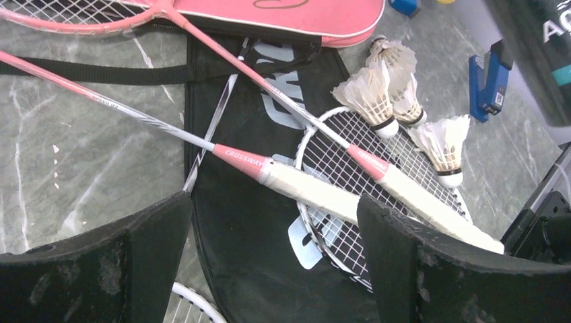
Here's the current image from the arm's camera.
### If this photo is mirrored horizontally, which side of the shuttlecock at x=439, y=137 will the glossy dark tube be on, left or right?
Left.

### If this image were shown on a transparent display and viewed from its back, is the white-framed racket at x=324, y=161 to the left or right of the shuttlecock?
Right.

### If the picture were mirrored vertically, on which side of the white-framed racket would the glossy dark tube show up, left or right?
Right.

